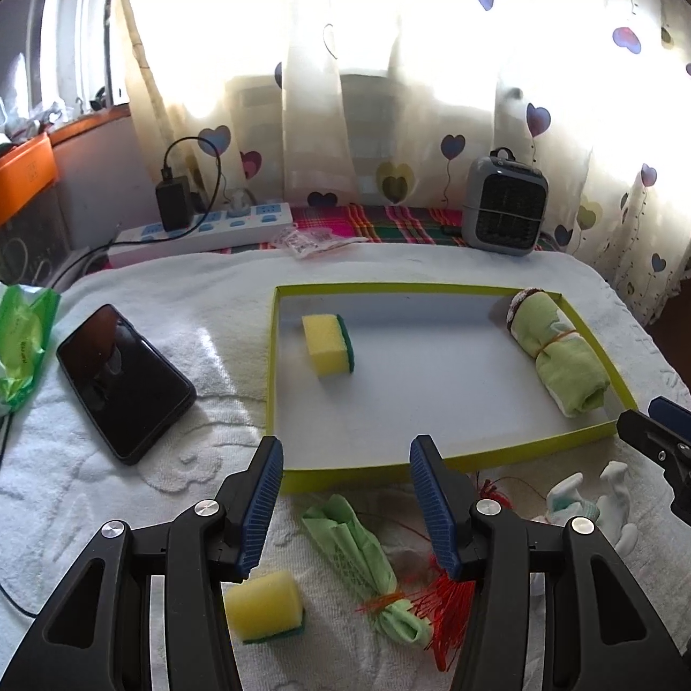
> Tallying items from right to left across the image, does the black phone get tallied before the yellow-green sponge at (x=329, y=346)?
No.
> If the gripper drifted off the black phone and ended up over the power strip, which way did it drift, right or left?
Right.
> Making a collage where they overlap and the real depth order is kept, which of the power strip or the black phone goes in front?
The black phone.
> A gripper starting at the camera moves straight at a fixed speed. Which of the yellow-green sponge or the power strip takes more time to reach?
The power strip.
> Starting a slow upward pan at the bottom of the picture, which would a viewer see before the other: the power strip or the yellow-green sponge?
The yellow-green sponge.
